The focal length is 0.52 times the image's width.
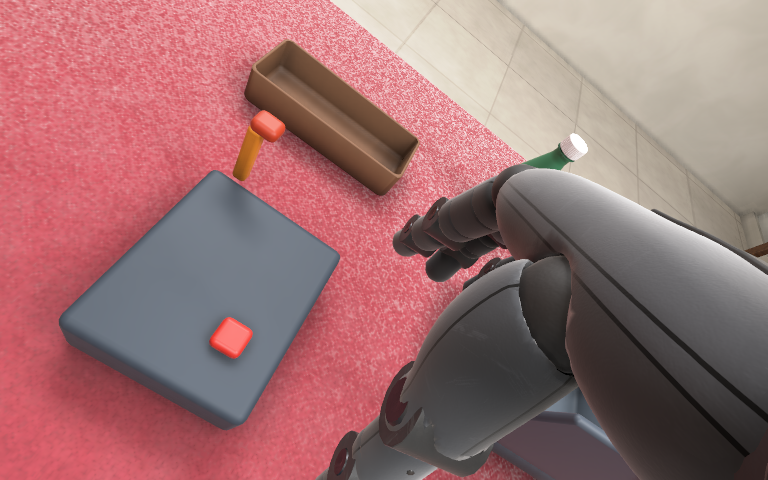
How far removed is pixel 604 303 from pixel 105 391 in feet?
1.231

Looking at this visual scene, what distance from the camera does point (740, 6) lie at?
257.1 cm

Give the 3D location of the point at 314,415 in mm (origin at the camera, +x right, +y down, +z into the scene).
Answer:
(-66, 166, 389)

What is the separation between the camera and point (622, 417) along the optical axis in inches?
2.40

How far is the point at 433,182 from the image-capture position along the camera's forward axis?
619 millimetres

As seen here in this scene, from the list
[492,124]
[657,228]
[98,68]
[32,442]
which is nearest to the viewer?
[657,228]

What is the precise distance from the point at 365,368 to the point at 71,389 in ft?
0.823

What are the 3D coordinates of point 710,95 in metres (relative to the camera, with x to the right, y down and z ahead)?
(2.358, -1.044, 2.967)

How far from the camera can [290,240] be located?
390 mm

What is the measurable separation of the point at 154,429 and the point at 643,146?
12.084 feet

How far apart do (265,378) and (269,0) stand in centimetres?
56.3

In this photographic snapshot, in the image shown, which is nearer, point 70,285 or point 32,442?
point 32,442

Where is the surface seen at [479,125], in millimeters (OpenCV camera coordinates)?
(174, -209, 751)

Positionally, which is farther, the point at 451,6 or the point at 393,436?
the point at 451,6

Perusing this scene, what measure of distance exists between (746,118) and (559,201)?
13.060ft

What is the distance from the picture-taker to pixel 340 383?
0.415 meters

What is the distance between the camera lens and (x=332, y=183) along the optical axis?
0.524 m

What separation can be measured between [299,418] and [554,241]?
1.165 feet

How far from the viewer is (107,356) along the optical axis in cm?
29.4

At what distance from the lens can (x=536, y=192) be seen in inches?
4.18

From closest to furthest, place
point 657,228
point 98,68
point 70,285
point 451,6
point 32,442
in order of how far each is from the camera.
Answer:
point 657,228, point 32,442, point 70,285, point 98,68, point 451,6

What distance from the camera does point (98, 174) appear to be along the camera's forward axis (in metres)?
0.391

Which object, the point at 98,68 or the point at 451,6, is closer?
the point at 98,68
